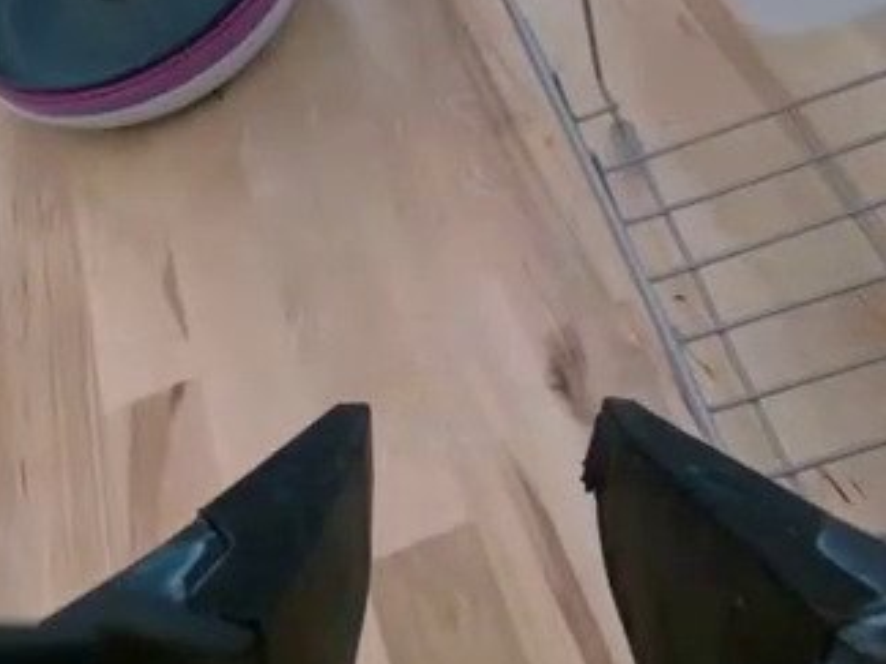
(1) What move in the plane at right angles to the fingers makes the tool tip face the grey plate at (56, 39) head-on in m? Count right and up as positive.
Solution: (-0.195, 0.015)
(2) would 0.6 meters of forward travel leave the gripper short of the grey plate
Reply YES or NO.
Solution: NO
